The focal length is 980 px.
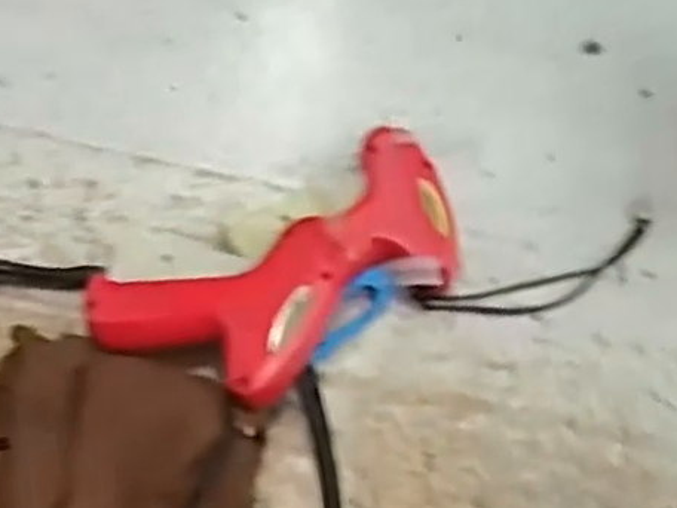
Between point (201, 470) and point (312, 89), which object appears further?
point (312, 89)

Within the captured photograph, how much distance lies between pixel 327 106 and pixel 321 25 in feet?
0.221

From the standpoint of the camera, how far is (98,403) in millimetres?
442

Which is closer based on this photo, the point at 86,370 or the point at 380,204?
the point at 86,370

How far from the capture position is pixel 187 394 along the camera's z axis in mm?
439

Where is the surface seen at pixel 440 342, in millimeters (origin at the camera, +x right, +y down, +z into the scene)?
(53, 47, 518)

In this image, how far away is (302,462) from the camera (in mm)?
470

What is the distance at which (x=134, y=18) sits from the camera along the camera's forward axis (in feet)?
1.985

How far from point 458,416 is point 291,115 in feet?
0.671

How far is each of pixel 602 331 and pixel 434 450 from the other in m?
0.116

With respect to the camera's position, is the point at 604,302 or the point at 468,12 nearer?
the point at 604,302

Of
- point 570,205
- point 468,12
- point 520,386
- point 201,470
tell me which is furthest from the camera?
point 468,12

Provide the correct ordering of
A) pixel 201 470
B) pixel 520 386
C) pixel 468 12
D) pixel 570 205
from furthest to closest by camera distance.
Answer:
pixel 468 12 → pixel 570 205 → pixel 520 386 → pixel 201 470

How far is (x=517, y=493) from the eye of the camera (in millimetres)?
485

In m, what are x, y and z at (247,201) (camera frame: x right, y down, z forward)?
(-0.051, -0.029, 0.546)

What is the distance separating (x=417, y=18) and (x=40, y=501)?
1.249ft

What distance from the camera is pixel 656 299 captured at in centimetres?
54.4

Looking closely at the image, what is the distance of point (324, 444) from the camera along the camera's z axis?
18.43 inches

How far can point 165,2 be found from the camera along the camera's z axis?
615 mm

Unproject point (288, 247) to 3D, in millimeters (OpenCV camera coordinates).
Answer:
(-25, -3, 480)

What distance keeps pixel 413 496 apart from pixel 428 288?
110 millimetres

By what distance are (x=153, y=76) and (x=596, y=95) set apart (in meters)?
0.273

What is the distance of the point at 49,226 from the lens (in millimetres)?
530
